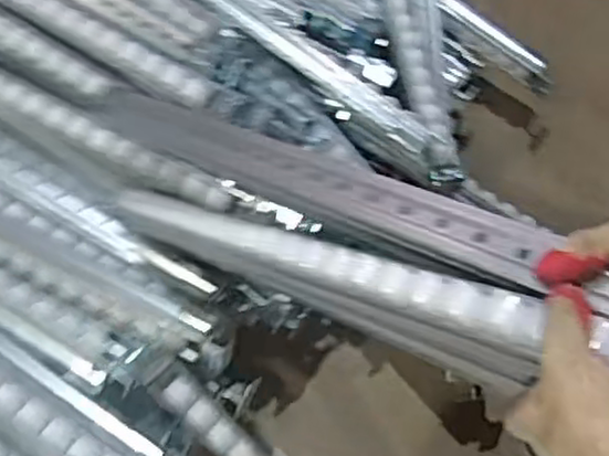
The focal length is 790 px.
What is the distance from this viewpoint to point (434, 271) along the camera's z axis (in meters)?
0.566

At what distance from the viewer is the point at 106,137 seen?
107.1 centimetres

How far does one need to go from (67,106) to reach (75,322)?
308 millimetres

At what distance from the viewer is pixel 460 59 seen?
1362mm

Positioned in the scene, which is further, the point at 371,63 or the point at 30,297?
the point at 371,63

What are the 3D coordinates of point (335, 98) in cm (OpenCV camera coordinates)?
(4.8, -19.7, 119.7)

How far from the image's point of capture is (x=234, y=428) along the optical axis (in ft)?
3.160

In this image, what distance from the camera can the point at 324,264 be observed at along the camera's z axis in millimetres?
664

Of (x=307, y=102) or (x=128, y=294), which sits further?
(x=307, y=102)

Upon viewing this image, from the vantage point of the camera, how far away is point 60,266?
1.004 m

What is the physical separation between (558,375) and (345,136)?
2.728ft

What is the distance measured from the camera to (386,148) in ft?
4.006

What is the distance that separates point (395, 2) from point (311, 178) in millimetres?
739

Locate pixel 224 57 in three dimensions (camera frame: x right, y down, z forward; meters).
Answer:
(-0.111, -0.240, 1.110)

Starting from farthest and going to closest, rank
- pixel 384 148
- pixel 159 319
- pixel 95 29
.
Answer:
pixel 384 148
pixel 95 29
pixel 159 319

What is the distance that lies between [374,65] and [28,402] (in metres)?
0.754

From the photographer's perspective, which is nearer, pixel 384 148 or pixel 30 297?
pixel 30 297

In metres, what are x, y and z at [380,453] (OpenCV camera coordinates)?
(0.125, 0.365, 1.296)

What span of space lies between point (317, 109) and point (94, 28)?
35.3cm

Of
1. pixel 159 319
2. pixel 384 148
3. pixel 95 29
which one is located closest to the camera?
pixel 159 319

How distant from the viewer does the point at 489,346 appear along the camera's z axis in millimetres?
514

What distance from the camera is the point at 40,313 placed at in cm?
97.3

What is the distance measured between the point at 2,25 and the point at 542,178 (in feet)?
3.026
